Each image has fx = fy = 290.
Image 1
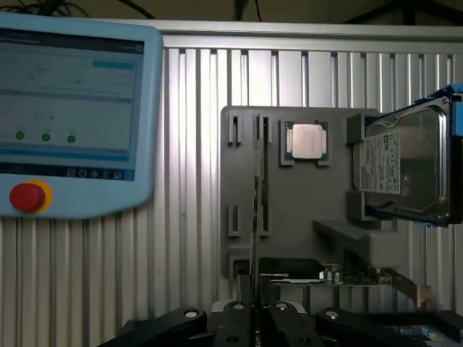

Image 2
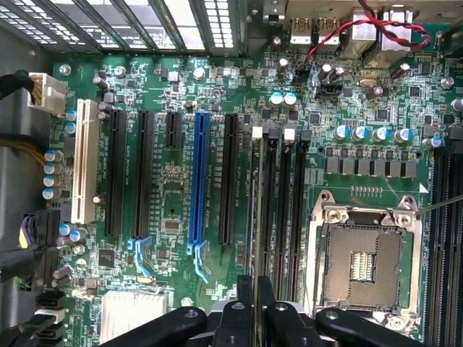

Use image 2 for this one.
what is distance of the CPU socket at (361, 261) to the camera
19.6 centimeters

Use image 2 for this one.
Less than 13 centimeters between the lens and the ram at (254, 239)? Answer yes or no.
No

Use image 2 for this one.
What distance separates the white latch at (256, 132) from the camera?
18.3 centimeters

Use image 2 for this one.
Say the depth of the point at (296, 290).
19.9 centimeters

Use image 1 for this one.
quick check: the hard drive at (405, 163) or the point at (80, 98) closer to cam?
The hard drive at (405, 163)

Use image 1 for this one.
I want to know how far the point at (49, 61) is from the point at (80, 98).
5.6 centimeters

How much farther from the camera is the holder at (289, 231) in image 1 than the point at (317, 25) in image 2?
17.4 centimeters

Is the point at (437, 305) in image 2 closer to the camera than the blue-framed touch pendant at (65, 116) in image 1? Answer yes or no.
Yes

